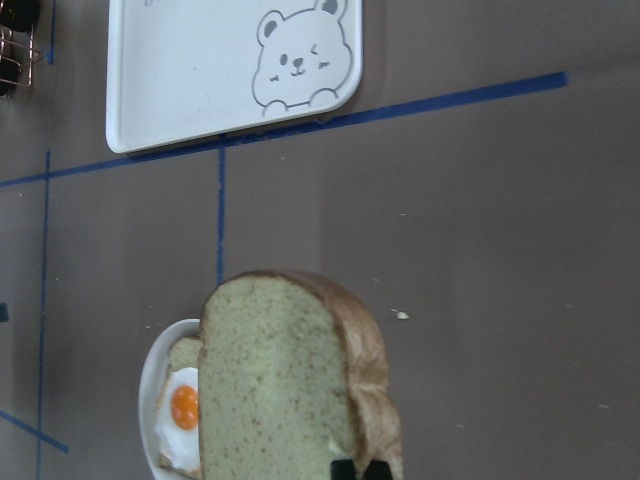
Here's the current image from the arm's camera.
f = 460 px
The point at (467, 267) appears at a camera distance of 13 in.
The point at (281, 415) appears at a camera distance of 6 in.
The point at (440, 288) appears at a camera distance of 13 in.
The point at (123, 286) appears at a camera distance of 23 in.
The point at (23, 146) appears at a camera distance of 31 in.
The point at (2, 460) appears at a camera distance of 31 in.
